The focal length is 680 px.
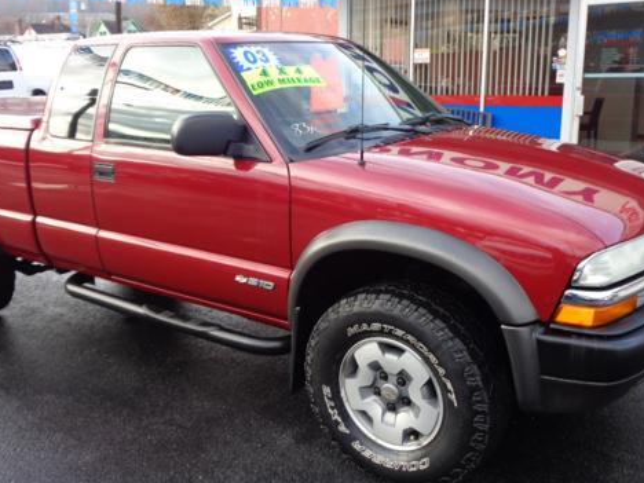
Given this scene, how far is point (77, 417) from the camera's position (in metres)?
3.43

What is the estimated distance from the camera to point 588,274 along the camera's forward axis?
2.39m

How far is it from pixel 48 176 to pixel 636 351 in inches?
120

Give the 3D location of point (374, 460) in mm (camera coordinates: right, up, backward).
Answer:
(217, -900, -2874)

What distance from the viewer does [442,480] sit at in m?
2.75

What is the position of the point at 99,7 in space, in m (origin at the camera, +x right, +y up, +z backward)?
(-11.67, 12.28, -34.93)

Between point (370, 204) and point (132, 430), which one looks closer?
point (370, 204)

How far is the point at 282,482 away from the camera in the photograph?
2.93 meters

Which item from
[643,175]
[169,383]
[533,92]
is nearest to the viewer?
[643,175]

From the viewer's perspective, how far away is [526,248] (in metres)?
2.42

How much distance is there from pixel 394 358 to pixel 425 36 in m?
8.39

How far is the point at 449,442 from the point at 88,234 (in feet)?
7.14

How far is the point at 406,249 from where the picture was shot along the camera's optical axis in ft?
8.46

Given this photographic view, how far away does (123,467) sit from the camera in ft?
9.91

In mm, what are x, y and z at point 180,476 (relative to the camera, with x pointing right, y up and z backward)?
(-604, -1004, -2952)

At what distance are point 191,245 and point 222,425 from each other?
89 cm

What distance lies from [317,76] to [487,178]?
3.73 feet

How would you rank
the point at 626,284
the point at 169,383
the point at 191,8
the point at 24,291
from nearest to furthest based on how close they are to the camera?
the point at 626,284 → the point at 169,383 → the point at 24,291 → the point at 191,8

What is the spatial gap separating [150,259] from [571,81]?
6.95m

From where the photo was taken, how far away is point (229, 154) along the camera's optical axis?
300 centimetres

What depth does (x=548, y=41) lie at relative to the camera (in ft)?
29.3

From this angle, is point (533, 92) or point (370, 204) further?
point (533, 92)
